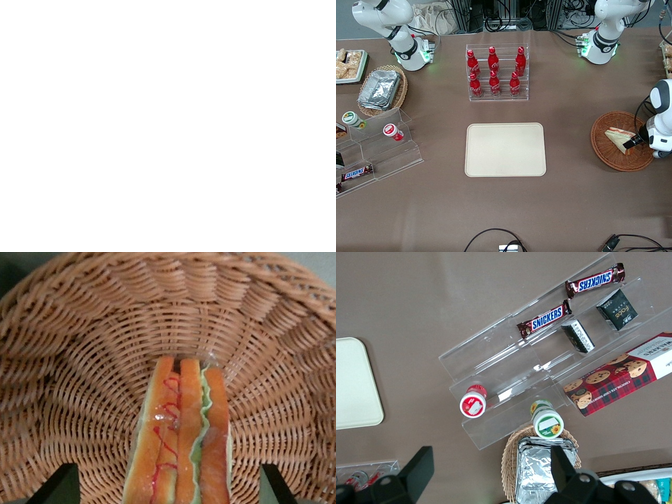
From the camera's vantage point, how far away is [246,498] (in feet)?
0.826

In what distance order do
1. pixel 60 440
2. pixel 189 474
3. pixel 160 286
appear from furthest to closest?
pixel 60 440 > pixel 160 286 > pixel 189 474

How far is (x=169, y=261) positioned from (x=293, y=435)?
15.7 cm

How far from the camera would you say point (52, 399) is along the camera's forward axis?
0.244m

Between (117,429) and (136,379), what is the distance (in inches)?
1.75

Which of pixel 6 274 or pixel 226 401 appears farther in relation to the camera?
pixel 6 274

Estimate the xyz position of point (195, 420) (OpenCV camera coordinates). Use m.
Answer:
(0.015, 0.023, 0.166)

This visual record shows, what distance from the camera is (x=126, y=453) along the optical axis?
248 mm

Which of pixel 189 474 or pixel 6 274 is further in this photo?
pixel 6 274

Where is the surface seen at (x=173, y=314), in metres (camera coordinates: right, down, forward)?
(0.004, -0.045, 0.219)

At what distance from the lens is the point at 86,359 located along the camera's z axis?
0.761 ft

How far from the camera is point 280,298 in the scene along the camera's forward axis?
0.178m

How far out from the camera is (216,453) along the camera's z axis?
0.500 ft

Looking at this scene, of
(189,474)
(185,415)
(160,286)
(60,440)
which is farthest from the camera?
(60,440)

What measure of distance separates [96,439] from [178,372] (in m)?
0.090

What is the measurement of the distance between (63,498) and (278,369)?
0.529 ft

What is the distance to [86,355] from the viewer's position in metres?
0.231

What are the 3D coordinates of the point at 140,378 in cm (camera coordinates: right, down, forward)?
(-2.0, 0.0, 23.2)

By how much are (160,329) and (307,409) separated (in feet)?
0.414

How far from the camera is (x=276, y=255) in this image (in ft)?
0.538

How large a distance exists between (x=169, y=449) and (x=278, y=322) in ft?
0.374

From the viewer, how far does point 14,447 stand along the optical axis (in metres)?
0.240

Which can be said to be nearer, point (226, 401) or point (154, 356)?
point (226, 401)
